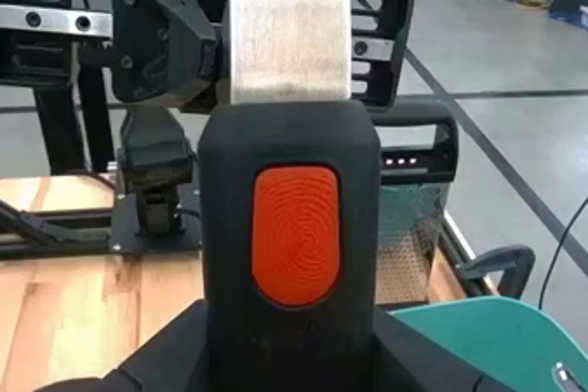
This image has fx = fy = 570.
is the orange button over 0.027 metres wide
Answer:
No.
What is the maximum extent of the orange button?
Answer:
About 0.020 metres.
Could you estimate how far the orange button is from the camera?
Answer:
The orange button sits about 0.080 metres away.
